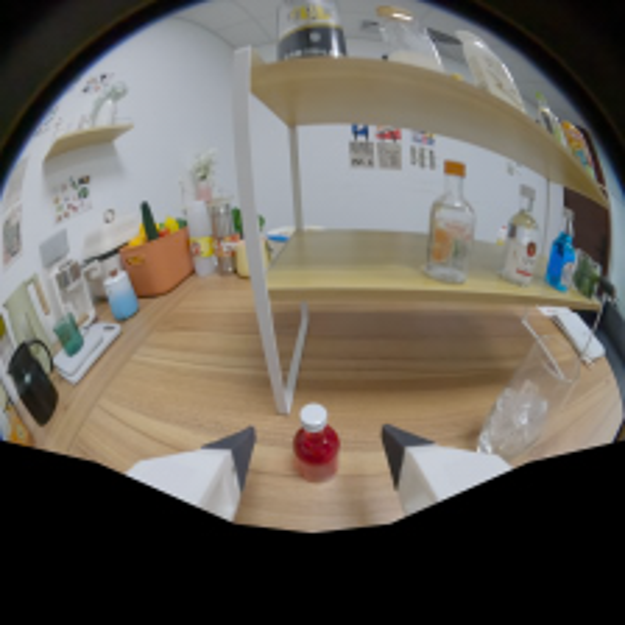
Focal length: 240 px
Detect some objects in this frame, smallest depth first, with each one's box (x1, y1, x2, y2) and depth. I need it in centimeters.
clear bottle orange cap: [444, 162, 466, 176], 13.5 cm
clear glass liquor bottle: [424, 162, 477, 285], 14.7 cm
small red bottle: [293, 405, 340, 483], 15.9 cm
wooden shelf: [268, 232, 600, 310], 20.9 cm
blue white jar: [103, 271, 140, 321], 44.5 cm
orange basket: [120, 229, 193, 296], 51.4 cm

